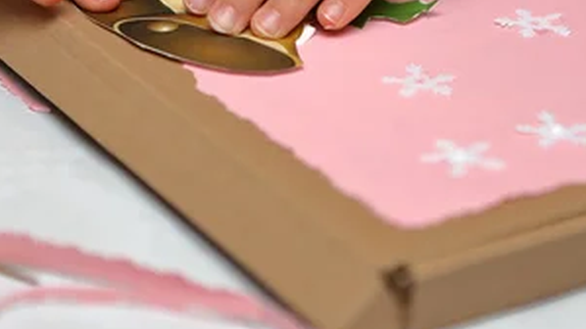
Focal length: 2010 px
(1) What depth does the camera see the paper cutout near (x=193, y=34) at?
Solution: Looking through the camera, the paper cutout near (x=193, y=34) is about 73.2cm away.
